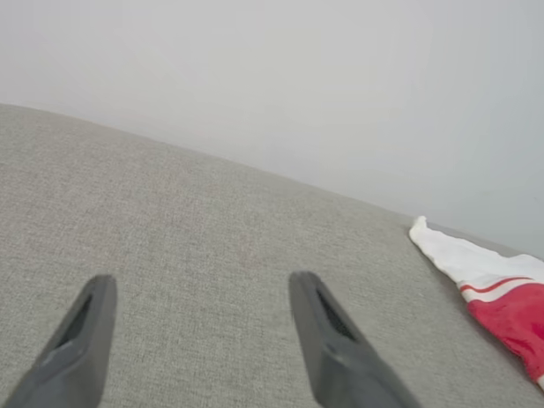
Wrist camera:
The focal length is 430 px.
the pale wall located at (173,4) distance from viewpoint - 54 centimetres
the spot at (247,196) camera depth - 39 centimetres
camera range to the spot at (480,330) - 33 centimetres
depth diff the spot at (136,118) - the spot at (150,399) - 41 centimetres
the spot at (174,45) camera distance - 56 centimetres
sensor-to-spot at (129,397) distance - 19 centimetres
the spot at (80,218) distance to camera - 28 centimetres
